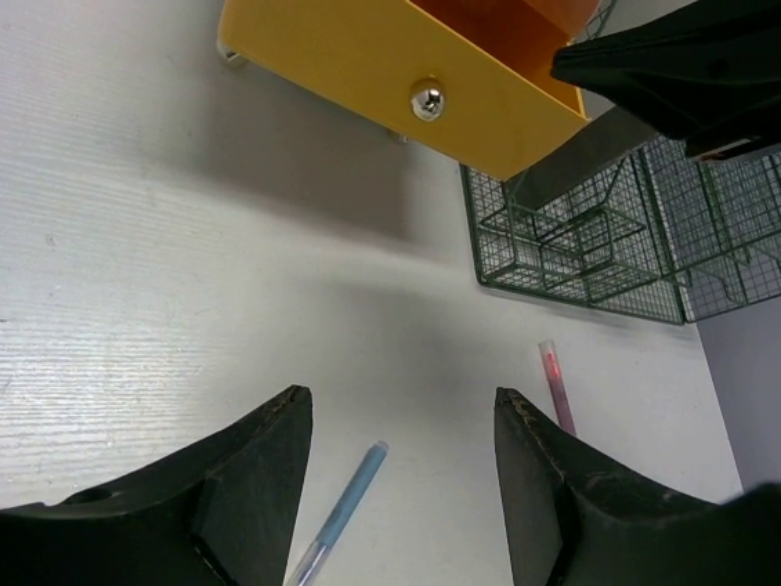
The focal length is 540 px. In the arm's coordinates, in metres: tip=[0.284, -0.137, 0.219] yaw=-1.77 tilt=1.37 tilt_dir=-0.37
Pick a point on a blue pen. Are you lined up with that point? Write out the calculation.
Blue pen: at (310, 565)
Where the gripper would land if it went straight down: (174, 488)
Error right in the image ≈ 0.086 m
Error up in the image ≈ -0.039 m
Image right, in the arm's axes = (cos(yaw), sin(yaw)) = (cos(-1.77), sin(-1.77)) = (-0.198, -0.980)
Image up, in the arm's axes = (-sin(yaw), cos(yaw)) = (0.980, -0.198)
Move = error right × image right + error up × image up = 0.086 × (-0.198, -0.980) + (-0.039) × (0.980, -0.198) = (-0.055, -0.077) m
Goal = tip + move = (0.284, -0.137) + (-0.055, -0.077) = (0.229, -0.214) m
Length of the move = √((-0.055)² + (-0.077)²) = 0.095 m
Lined up (within 0.02 m)? 0.095 ≥ 0.02, so no
